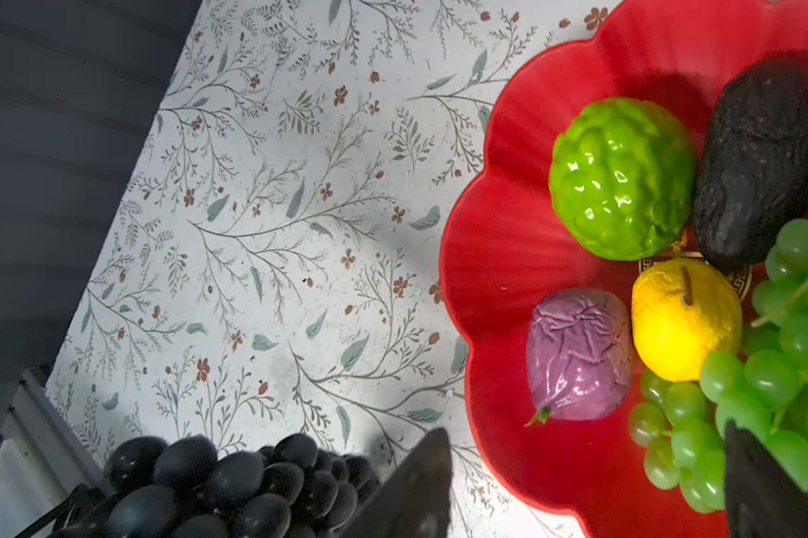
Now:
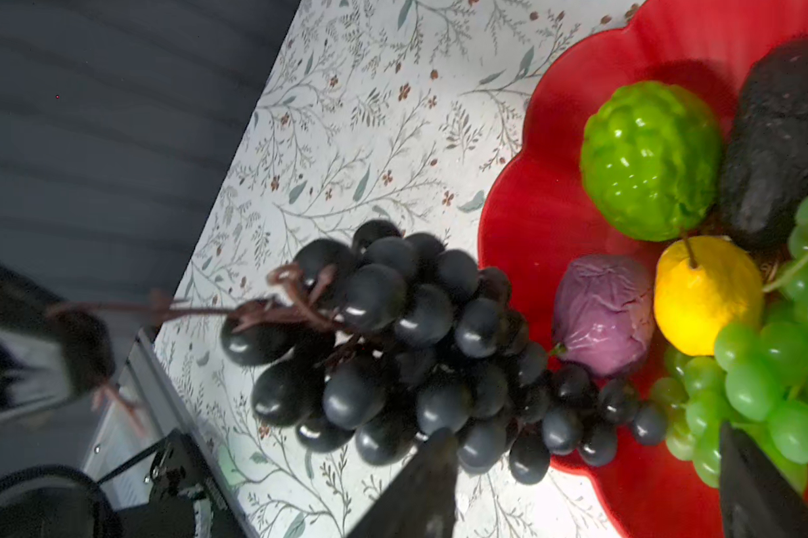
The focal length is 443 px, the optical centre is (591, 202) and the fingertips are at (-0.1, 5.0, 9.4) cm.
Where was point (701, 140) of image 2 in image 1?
[674, 159]
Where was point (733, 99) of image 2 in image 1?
[705, 117]
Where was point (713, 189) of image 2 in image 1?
[687, 208]
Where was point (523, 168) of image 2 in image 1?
[486, 186]
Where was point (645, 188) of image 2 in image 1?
[620, 213]
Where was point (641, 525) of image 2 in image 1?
out of view
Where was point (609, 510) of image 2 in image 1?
out of view
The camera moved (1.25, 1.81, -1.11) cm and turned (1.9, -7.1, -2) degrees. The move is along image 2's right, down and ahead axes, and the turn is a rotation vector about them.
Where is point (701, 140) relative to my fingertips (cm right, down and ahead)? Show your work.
Same point in image 1: (674, 159)
Lens distortion: small
Without the rotation = (674, 159) rotated by (-1.9, 7.1, 2) degrees = (733, 177)
Disparity in y = 177 - 140 = 37 px
Pixels from centre = 177 - 202 = -25 px
Depth = (focal length * move down - pixels from centre * move ahead) / disparity = (443 * 1.81 - (-25) * (-1.11)) / 37 = (801.83 - 27.75) / 37 = 774.08 / 37 = 20.9 cm
Right of the camera = (x - centre x) * depth / focal length = (701 - 591) * 20.9 / 443 = 5.2 cm
Down from the camera = (y - centre y) * depth / focal length = (140 - 202) * 20.9 / 443 = -2.9 cm
Offset = (right, down, depth) - fingertips = (5.2, -2.9, 20.9) - (-0.1, 5.0, 9.4) = (5.3, -7.9, 11.5) cm
Between the fingers? no
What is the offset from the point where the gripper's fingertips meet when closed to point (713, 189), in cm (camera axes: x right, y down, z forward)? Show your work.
Same point in image 1: (687, 208)
Lens distortion: small
Without the rotation = (687, 208) rotated by (-1.9, 7.1, 2) degrees = (746, 228)
Disparity in y = 228 - 189 = 39 px
Pixels from centre = 228 - 202 = 26 px
Depth = (focal length * move down - pixels from centre * move ahead) / disparity = (443 * 1.81 - 26 * (-1.11)) / 39 = (801.83 - (-28.86)) / 39 = 830.69 / 39 = 21.3 cm
Right of the camera = (x - centre x) * depth / focal length = (713 - 591) * 21.3 / 443 = 5.9 cm
Down from the camera = (y - centre y) * depth / focal length = (189 - 202) * 21.3 / 443 = -0.6 cm
Offset = (right, down, depth) - fingertips = (5.9, -0.6, 21.3) - (-0.1, 5.0, 9.4) = (6.0, -5.6, 11.9) cm
Between the fingers? no
